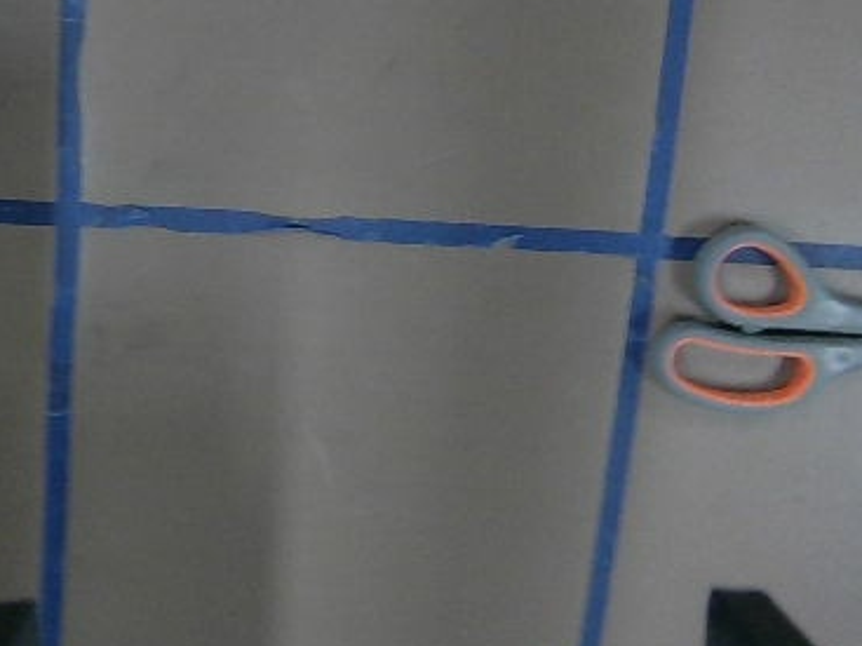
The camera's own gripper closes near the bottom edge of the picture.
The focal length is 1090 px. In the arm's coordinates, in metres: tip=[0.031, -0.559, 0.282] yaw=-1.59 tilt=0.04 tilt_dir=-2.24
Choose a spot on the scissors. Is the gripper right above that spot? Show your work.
Scissors: at (834, 332)
Spot straight below the gripper: (292, 270)
Gap right in the image ≈ 0.226 m
Gap up in the image ≈ -0.033 m
Image right, in the arm's axes = (cos(yaw), sin(yaw)) = (cos(-1.59), sin(-1.59)) = (-0.019, -1.000)
Image up, in the arm's axes = (-sin(yaw), cos(yaw)) = (1.000, -0.019)
Move = gap right × image right + gap up × image up = 0.226 × (-0.019, -1.000) + (-0.033) × (1.000, -0.019) = (-0.037, -0.225) m
New position = tip + move = (0.031, -0.559) + (-0.037, -0.225) = (-0.006, -0.784) m
Distance to move = √((-0.037)² + (-0.225)²) = 0.228 m
Lined up (within 0.02 m)? 0.228 ≥ 0.02, so no
